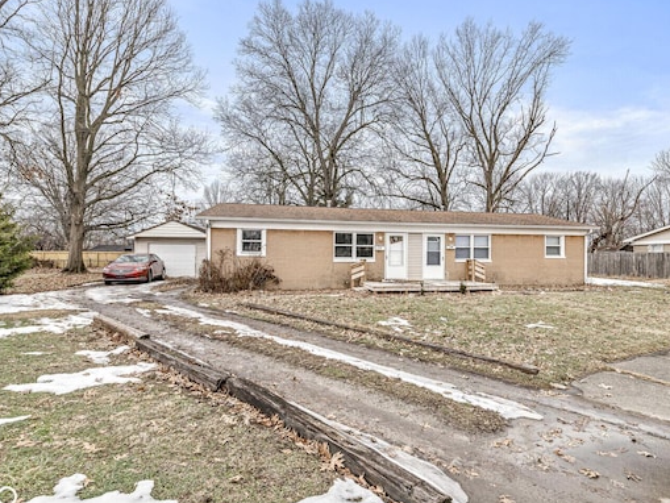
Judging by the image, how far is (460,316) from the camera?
949 centimetres

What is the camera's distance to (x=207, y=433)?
3.59 metres

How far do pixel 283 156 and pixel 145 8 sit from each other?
10.9 meters

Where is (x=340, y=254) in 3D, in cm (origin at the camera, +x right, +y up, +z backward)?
(26, -13, -1635)

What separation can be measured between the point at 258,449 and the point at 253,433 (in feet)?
1.03

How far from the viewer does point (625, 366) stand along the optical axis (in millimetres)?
6008

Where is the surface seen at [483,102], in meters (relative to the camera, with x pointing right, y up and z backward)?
(10.99, 10.99, -29.05)

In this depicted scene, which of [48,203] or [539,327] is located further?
[48,203]

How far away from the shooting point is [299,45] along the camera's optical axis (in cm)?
2755

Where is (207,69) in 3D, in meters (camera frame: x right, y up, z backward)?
(-7.13, 10.32, -23.70)

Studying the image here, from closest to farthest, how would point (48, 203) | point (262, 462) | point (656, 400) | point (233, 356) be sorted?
point (262, 462) → point (656, 400) → point (233, 356) → point (48, 203)

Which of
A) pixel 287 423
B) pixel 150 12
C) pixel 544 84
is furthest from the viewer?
pixel 544 84

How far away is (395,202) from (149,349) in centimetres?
2642

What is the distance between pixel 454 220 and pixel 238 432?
1536cm

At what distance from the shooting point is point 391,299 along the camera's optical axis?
12.6 m

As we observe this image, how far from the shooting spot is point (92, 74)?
23.1m

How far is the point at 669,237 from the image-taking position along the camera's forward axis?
25.7 meters

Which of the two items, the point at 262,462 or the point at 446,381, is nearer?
the point at 262,462

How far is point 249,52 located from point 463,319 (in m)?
24.8

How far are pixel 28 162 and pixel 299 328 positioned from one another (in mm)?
16710

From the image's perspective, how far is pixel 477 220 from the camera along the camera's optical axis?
17.6 meters

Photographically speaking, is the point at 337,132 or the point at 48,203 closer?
the point at 337,132

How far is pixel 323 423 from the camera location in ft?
11.4
